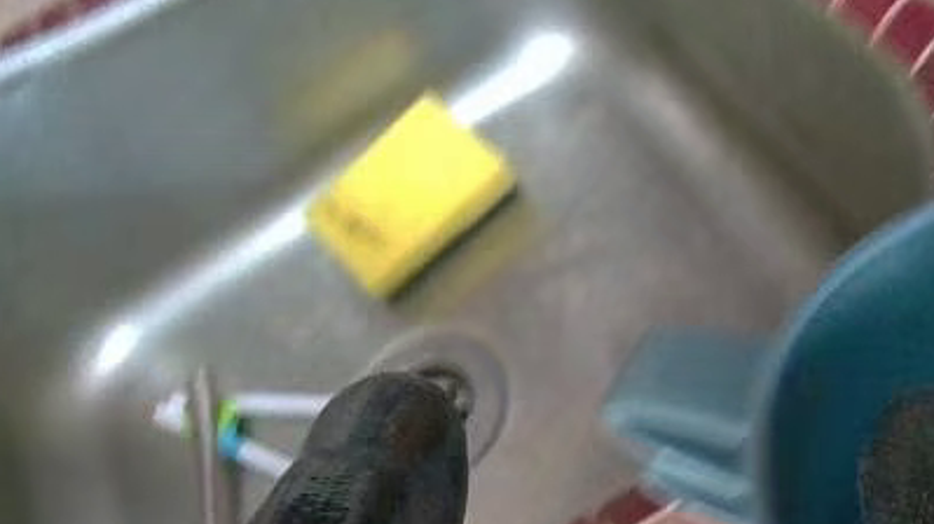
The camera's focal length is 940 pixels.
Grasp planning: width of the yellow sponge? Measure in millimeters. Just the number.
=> 92
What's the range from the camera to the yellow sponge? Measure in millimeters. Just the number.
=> 468
